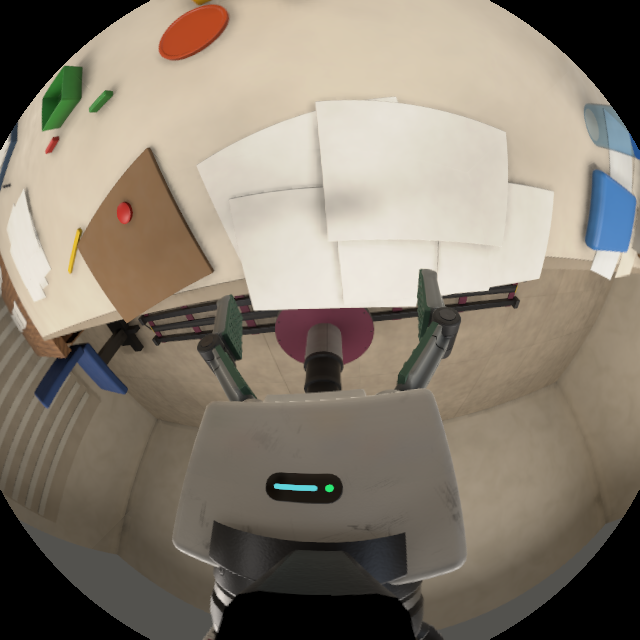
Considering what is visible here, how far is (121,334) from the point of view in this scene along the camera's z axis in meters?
1.313

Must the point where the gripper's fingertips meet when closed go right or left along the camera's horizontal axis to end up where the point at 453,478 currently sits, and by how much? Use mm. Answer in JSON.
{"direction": "right", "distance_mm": 29}

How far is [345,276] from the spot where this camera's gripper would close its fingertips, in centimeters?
13.0

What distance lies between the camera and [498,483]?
1359mm

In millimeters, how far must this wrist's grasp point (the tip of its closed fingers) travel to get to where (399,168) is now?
171

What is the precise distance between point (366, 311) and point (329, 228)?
28.63 inches

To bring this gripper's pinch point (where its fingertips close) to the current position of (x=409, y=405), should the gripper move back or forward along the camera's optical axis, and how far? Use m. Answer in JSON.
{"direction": "back", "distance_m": 0.103}

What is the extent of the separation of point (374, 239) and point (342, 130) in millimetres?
132

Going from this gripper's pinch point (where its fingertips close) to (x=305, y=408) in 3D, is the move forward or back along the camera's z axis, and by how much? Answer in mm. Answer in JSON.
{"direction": "back", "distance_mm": 97}

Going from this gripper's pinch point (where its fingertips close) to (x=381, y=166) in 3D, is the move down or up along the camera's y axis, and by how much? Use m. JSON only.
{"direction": "up", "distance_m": 0.146}

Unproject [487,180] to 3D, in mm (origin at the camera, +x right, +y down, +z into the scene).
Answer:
(210, -175, 176)

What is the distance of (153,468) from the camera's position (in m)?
2.055

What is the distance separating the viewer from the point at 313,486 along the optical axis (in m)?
0.041

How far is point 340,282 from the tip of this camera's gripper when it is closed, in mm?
140

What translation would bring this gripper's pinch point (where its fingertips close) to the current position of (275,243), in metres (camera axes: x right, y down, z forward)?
(-0.059, -0.077, 0.102)

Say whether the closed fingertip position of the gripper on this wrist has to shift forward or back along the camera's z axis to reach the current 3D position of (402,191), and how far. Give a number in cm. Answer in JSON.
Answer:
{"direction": "forward", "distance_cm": 4.4}

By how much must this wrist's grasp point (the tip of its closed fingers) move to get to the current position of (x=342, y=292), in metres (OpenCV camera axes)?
(0.027, -0.018, 0.137)

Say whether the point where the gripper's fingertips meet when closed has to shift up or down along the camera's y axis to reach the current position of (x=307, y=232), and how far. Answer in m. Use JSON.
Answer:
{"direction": "up", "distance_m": 0.087}

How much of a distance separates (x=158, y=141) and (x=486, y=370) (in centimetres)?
241.8

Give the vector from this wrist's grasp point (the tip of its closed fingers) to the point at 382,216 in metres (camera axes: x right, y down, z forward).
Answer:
(0.067, -0.097, 0.062)
